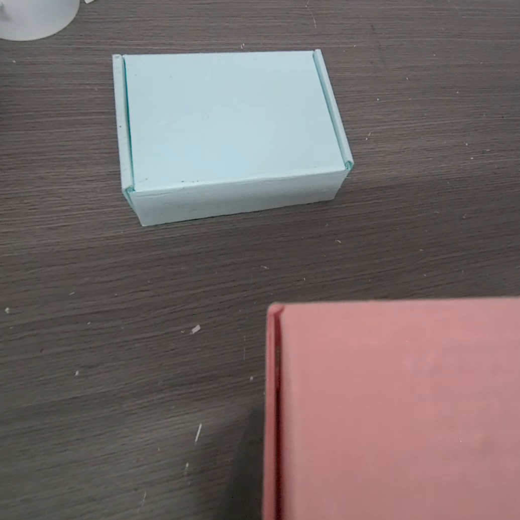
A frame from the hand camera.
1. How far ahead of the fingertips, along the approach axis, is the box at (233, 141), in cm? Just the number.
17.0
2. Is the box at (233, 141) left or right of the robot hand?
left
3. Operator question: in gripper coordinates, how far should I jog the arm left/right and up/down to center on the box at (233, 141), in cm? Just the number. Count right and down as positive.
[-2.7, -4.1]
